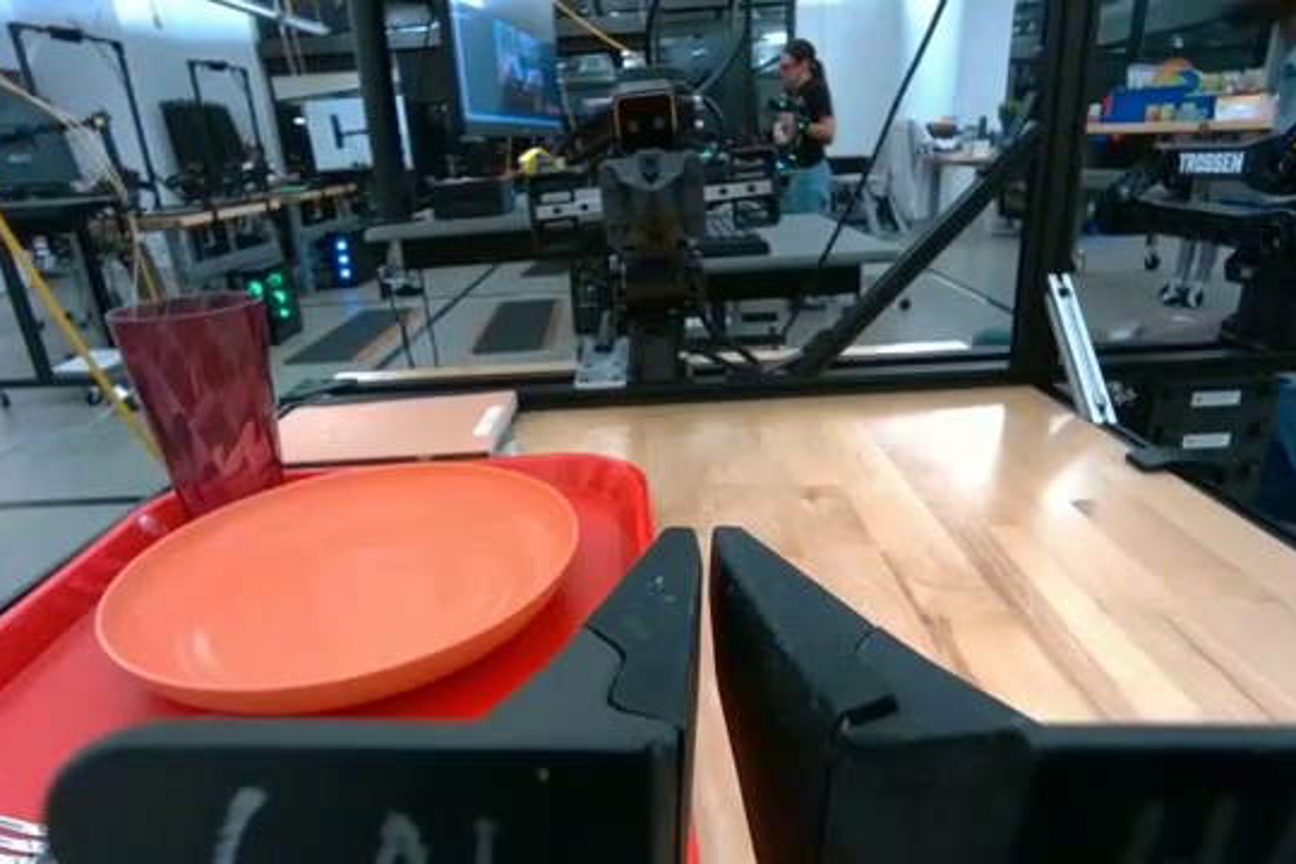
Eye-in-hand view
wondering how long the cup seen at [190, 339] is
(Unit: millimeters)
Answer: About 135 millimeters.
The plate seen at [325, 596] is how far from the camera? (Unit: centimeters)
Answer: About 45.8 centimeters.
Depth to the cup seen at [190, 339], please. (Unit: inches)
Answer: About 18.3 inches.
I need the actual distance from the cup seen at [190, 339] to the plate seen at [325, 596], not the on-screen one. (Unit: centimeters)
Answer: About 17.5 centimeters.
